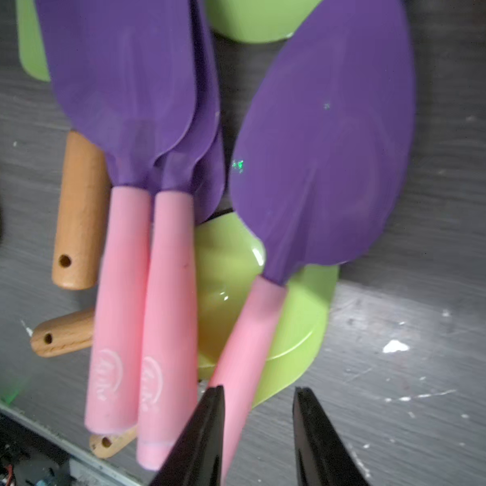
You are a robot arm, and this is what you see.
- Turn this picture through a full turn: is the purple shovel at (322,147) then on the right or left of it?
(A) right
(B) left
- A
- Is the purple shovel the wrong answer to 'which is more to the left in this image, the purple shovel or the outermost pink handle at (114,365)?'
(A) yes
(B) no
- A
- In photo terms, if a rope tied to the outermost pink handle is pulled rightwards, does the outermost pink handle move away from the centre or toward the centre?
(A) toward the centre
(B) away from the centre
- A
- If the image is revealed gradually from the bottom up, which of the outermost pink handle or the purple shovel appears first?
(A) the outermost pink handle
(B) the purple shovel
- A
